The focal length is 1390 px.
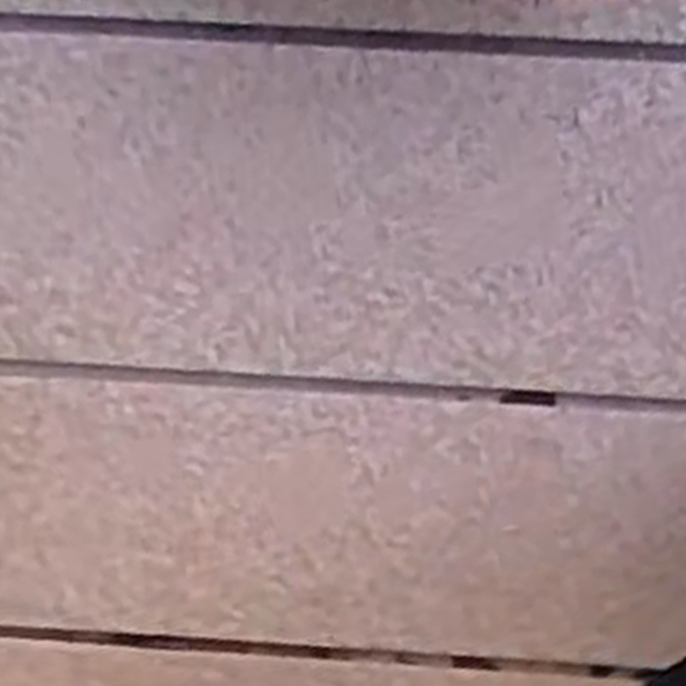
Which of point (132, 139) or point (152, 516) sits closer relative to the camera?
point (132, 139)

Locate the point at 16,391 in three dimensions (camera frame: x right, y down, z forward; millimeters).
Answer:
(-144, 21, 621)

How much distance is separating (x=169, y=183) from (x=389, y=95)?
0.10 meters

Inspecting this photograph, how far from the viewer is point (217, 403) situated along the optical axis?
612 millimetres

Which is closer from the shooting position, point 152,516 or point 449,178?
point 449,178

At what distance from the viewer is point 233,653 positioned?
69.4 centimetres

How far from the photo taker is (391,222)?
21.91 inches

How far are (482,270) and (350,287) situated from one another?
55 mm

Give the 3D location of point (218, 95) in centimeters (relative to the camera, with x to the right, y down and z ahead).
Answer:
(-4.8, -9.6, 53.8)

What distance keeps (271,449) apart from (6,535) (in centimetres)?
14.1

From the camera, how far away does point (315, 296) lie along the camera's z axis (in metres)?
0.57

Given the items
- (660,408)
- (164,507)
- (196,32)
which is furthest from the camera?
(164,507)

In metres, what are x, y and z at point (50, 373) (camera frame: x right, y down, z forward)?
(-0.128, 0.013, 0.614)

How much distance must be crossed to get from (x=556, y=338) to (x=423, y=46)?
13.6cm

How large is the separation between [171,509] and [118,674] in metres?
0.12

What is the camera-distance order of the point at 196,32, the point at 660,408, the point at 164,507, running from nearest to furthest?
1. the point at 196,32
2. the point at 660,408
3. the point at 164,507

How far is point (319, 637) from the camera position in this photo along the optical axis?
679 millimetres

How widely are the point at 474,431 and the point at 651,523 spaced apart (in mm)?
90

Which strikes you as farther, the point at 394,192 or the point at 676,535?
the point at 676,535

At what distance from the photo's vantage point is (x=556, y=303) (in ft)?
1.85

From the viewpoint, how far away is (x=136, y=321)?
59.4 cm

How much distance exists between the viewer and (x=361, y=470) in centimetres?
61.9

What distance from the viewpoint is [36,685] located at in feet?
2.35
